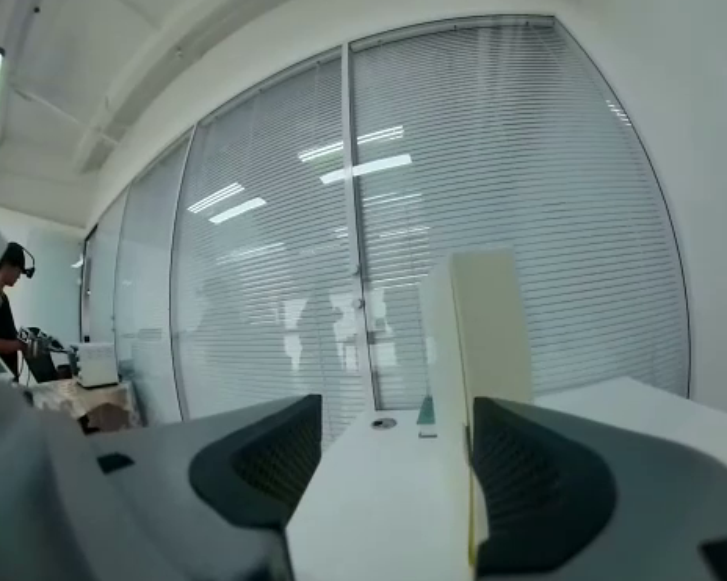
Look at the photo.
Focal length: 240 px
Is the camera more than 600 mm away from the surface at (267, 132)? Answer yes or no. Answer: yes
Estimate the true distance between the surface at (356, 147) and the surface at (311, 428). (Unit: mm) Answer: Roughly 939 mm.
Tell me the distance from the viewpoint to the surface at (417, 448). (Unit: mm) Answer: 445 mm or so.
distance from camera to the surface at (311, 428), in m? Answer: Roughly 0.087 m.
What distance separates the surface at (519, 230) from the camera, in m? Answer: Its depth is about 0.596 m.
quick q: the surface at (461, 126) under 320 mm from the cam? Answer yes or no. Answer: no
